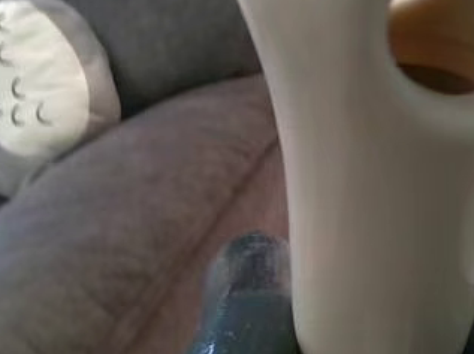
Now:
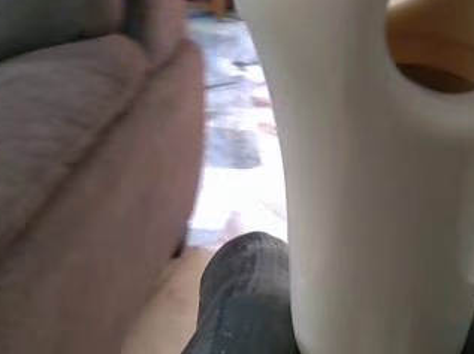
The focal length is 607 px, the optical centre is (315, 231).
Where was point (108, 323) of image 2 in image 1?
hidden
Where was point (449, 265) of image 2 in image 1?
on the gripper
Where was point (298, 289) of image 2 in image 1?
on the gripper
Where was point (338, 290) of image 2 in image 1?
on the gripper
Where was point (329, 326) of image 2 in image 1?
on the gripper
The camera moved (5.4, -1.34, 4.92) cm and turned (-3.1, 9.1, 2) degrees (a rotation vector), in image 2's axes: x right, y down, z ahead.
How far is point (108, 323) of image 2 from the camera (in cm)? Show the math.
In image 1: hidden, so can't triangulate
Estimated depth: about 83.6 cm
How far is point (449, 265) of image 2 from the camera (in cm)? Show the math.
In image 1: it moves with the camera, so can't triangulate
Estimated depth: about 5.9 cm
